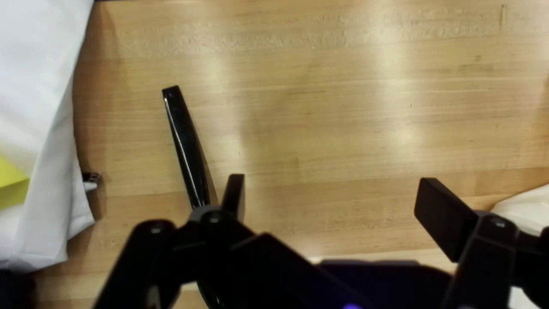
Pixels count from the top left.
3D distance between pixel (x=533, y=49) and the spoon at (x=185, y=142): 0.346m
the spoon at (x=185, y=142) depth from viewpoint: 0.299m
pixel (x=17, y=188) z distance from camera: 0.263m
range to the table at (x=343, y=128): 0.311m
pixel (x=34, y=239) depth (from camera): 0.282m
pixel (x=17, y=188) → the table at (x=343, y=128) length: 0.292m
lens-to-pixel (x=481, y=189) distance: 0.323m
pixel (x=61, y=172) distance to camera: 0.278m
